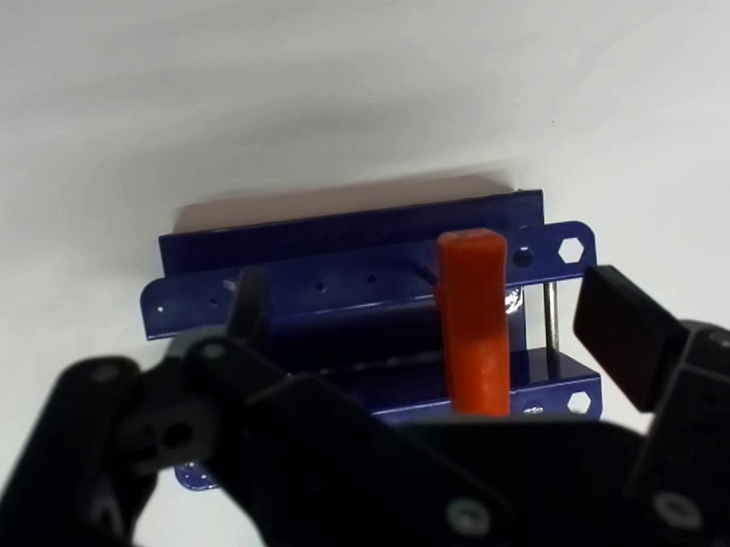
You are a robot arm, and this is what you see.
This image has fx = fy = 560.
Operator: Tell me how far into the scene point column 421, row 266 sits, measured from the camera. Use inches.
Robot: Approximately 9.7 in.
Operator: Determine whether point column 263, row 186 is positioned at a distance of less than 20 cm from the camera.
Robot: No.
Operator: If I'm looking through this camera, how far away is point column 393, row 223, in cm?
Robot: Approximately 27.9 cm.
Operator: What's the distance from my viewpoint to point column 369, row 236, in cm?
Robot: Approximately 27.7 cm.
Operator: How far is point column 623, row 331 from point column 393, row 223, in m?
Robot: Approximately 0.152 m.
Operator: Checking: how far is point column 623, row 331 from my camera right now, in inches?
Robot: Approximately 5.6 in.
